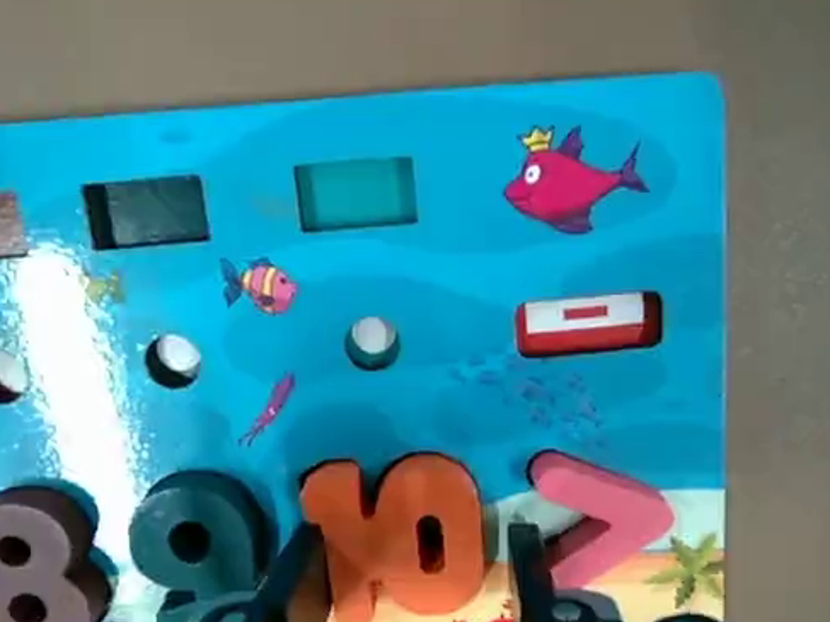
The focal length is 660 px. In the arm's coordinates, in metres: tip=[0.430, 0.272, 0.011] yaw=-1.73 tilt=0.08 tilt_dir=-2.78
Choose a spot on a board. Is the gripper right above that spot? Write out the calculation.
Board: at (247, 292)
Spot straight below the gripper: (424, 550)
Gap right in the picture ≈ -0.039 m
Gap up in the picture ≈ 0.062 m
Picture right, in the arm's axes = (cos(yaw), sin(yaw)) = (cos(-1.73), sin(-1.73)) = (-0.159, -0.987)
Picture up, in the arm's axes = (-sin(yaw), cos(yaw)) = (0.987, -0.159)
Move = gap right × picture right + gap up × picture up = -0.039 × (-0.159, -0.987) + 0.062 × (0.987, -0.159) = (0.067, 0.029) m
New position = tip + move = (0.430, 0.272) + (0.067, 0.029) = (0.497, 0.301) m
Length of the move = √(0.067² + 0.029²) = 0.073 m
Lined up (within 0.02 m)? 0.073 ≥ 0.02, so no
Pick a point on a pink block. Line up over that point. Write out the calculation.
Pink block: at (626, 512)
Spot straight below the gripper: (424, 550)
Gap right in the picture ≈ 0.048 m
Gap up in the picture ≈ 0.009 m
Picture right, in the arm's axes = (cos(yaw), sin(yaw)) = (cos(-1.73), sin(-1.73)) = (-0.159, -0.987)
Picture up, in the arm's axes = (-sin(yaw), cos(yaw)) = (0.987, -0.159)
Move = gap right × picture right + gap up × picture up = 0.048 × (-0.159, -0.987) + 0.009 × (0.987, -0.159) = (0.001, -0.049) m
New position = tip + move = (0.430, 0.272) + (0.001, -0.049) = (0.431, 0.223) m
Length of the move = √(0.001² + (-0.049)²) = 0.049 m
Lined up before moving (within 0.02 m)? 0.049 ≥ 0.02, so no
